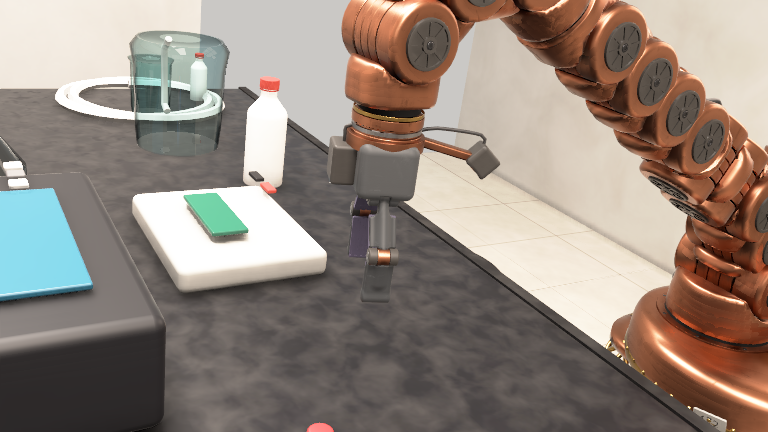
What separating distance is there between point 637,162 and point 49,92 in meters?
2.82

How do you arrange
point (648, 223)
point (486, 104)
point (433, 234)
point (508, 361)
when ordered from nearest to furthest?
point (508, 361), point (433, 234), point (648, 223), point (486, 104)

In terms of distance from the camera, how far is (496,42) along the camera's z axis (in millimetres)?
4577

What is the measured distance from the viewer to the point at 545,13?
643 mm

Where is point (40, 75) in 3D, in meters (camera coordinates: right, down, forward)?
(-1.431, -0.585, 3.050)

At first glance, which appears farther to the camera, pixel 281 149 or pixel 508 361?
pixel 281 149

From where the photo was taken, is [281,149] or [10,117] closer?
[281,149]

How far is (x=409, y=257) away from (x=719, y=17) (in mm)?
2640

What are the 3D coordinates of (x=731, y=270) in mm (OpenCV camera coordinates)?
(487, 76, 1025)

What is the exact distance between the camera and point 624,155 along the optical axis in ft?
12.45

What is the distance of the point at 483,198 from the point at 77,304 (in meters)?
3.63

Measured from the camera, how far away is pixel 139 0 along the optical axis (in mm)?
3129

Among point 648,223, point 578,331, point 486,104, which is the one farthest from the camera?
point 486,104

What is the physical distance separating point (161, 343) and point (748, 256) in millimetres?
766

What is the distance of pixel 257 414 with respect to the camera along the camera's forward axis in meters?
0.84

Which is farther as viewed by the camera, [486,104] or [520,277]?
[486,104]

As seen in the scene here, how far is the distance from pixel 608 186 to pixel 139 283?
343.4 cm

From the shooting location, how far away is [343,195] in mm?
1520

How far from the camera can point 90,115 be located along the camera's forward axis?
5.783ft

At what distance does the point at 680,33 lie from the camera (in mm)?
3448

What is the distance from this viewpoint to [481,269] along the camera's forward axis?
1.28m

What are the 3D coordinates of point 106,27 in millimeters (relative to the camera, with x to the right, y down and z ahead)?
(-1177, -799, 3105)

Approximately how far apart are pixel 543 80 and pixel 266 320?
3525 millimetres
